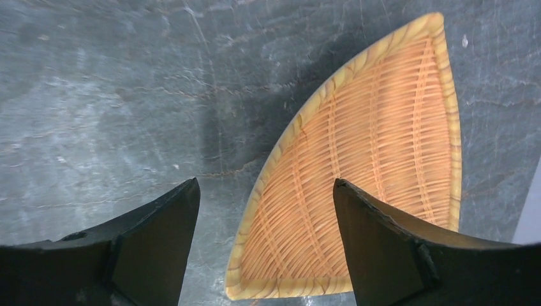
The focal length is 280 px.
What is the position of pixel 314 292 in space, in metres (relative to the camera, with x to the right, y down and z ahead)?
(0.035, 0.107, 0.213)

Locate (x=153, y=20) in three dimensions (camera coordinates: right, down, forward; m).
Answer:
(-0.073, -0.085, 0.174)

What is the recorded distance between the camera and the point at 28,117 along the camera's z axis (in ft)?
0.556

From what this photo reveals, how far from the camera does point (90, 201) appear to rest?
0.633 feet

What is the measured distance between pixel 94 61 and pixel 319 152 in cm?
16.4

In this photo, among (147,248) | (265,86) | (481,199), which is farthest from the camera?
(481,199)

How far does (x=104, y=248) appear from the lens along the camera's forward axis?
6.4cm

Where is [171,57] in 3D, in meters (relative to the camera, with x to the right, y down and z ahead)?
(-0.065, -0.064, 0.182)

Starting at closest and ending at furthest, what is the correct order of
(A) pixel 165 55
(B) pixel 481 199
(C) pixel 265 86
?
(A) pixel 165 55 < (C) pixel 265 86 < (B) pixel 481 199

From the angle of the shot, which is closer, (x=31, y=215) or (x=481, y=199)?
(x=31, y=215)

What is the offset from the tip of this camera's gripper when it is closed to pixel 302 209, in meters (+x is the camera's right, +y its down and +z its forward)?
(0.028, 0.027, 0.066)

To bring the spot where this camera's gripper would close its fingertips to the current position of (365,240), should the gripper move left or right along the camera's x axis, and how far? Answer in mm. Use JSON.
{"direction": "right", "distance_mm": 37}

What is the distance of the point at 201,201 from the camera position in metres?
0.215

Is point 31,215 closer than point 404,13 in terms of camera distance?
Yes

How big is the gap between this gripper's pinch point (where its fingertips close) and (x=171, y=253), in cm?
6.0

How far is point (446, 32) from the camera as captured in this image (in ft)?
0.769

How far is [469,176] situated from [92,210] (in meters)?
0.351

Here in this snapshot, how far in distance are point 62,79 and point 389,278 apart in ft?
0.667

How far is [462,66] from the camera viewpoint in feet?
0.816

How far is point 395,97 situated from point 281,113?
3.62 inches

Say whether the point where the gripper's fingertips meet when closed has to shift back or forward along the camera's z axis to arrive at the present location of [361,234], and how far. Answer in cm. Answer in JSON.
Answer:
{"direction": "back", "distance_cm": 4.3}

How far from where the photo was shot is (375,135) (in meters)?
0.226

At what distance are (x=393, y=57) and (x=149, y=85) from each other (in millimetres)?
172

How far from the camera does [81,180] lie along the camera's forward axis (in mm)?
188

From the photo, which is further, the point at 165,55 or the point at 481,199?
the point at 481,199

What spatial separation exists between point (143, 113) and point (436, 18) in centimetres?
20.6

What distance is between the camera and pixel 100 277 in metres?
0.063
